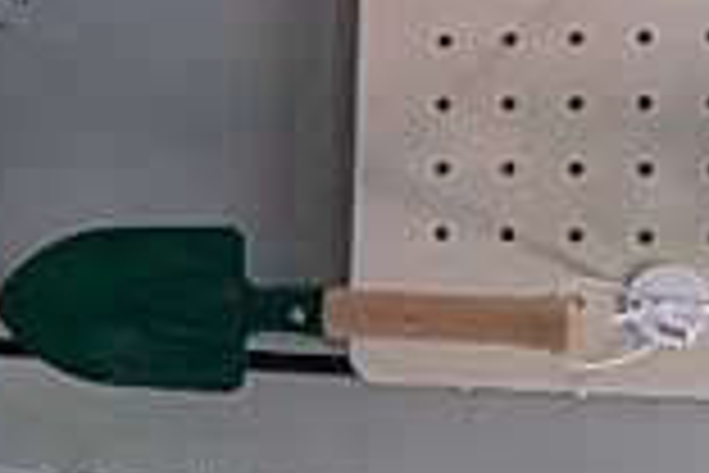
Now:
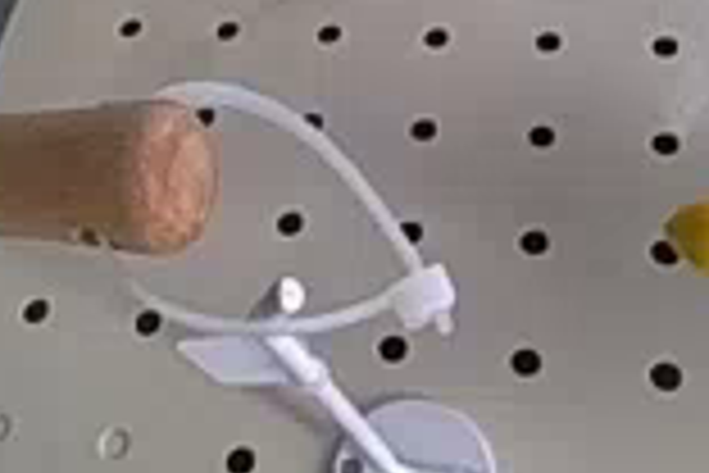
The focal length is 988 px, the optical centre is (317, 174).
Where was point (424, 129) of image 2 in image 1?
[645, 102]
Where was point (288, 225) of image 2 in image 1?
[575, 170]
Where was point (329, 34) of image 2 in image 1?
[576, 37]
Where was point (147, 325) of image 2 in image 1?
[507, 235]
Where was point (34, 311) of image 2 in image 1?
[440, 233]
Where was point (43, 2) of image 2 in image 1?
[377, 23]
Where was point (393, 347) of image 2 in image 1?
[645, 236]
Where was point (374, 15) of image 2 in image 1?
[603, 22]
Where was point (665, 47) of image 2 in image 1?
out of view
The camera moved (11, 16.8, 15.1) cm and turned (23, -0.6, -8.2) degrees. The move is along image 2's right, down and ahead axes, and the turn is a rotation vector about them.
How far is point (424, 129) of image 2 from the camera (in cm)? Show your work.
In image 1: (645, 102)
Lens distortion: small
With the camera's turn undone = (645, 102) rotated by (-23, 0.6, 8.2) degrees = (656, 564)
Shift in y = 564 - 129 = 435 px
Pixels from centre = 564 - 174 = 390 px
Depth = (focal length × move down - pixels from centre × move ahead) / shift = (988 × 16.8 - 390 × 15.1) / 435 = (16598.4 - 5889) / 435 = 10709.4 / 435 = 24.6 cm
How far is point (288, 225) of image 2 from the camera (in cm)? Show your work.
In image 1: (575, 170)
Lens distortion: small
With the camera's turn undone = (575, 170) rotated by (-23, 0.6, 8.2) degrees = (578, 631)
Shift in y = 631 - 225 = 406 px
Pixels from centre = 631 - 174 = 457 px
Depth = (focal length × move down - pixels from centre × move ahead) / shift = (988 × 16.8 - 457 × 15.1) / 406 = (16598.4 - 6900.7) / 406 = 9697.7 / 406 = 23.9 cm
